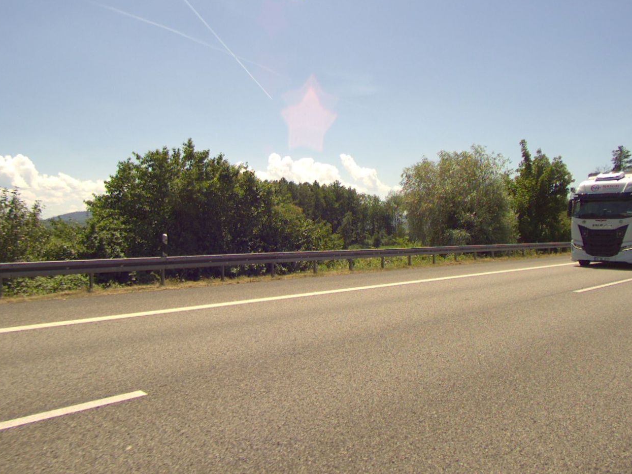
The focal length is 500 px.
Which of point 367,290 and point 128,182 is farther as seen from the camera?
point 128,182

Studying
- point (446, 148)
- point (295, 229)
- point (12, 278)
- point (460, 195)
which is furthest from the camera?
point (446, 148)

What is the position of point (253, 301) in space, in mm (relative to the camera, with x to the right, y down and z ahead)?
(-1272, 1252, 10094)

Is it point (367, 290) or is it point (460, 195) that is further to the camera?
point (460, 195)

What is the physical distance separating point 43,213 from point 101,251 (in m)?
2.34

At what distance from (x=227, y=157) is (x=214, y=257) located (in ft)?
19.3

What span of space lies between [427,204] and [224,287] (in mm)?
21304

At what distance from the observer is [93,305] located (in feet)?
30.3

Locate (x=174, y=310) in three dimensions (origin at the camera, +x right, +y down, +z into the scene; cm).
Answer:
(-255, 127, 885)

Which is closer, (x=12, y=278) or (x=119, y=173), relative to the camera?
(x=12, y=278)

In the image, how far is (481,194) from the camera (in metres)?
34.3

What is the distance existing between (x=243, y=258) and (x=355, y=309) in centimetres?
898

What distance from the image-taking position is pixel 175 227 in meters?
16.2

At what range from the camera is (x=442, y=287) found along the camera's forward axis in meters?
13.2

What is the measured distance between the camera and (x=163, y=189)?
16080 millimetres

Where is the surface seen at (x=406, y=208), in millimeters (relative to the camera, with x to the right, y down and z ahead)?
(5873, -1831, 33978)

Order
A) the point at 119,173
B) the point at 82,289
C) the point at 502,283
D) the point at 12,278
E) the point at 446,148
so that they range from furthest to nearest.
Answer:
the point at 446,148
the point at 119,173
the point at 502,283
the point at 12,278
the point at 82,289

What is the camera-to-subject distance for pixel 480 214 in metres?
32.1

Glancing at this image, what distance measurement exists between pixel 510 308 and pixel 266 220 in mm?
10220

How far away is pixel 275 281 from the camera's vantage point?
14.0 meters

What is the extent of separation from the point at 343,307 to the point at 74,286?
654cm

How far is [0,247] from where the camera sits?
489 inches

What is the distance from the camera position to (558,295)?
38.9 ft
